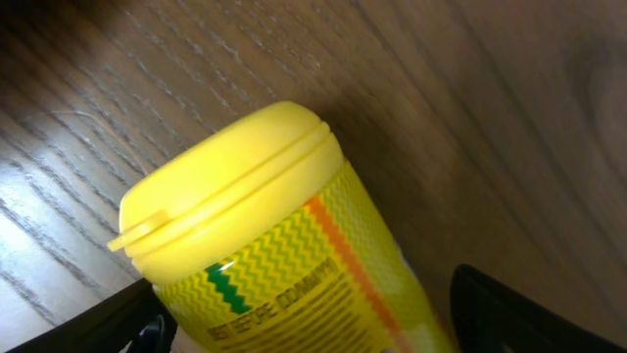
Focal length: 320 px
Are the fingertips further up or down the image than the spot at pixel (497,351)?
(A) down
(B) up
B

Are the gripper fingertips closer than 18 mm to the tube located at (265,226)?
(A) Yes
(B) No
B

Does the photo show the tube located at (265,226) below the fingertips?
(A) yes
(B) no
B

